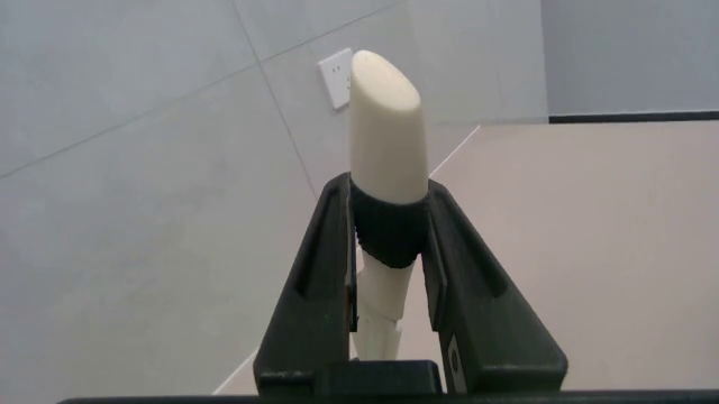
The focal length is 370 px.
how far away is the point at x=81, y=84 from the camera in this shot
366 mm
Quick one: depth of the point at x=34, y=53?
337 mm
I'd like the distance from the camera to the point at x=99, y=157.
387 mm
By how much does the camera's distance to the point at x=620, y=35 exceed its distance to the point at x=70, y=129?
1146 mm
Distance, the point at x=100, y=148 to the point at x=620, y=35?
1907 mm
What distance separates the point at x=135, y=256 from the camera?
429 mm
Work out how far the point at x=100, y=148 is from the camera's viewpoint.
387 mm
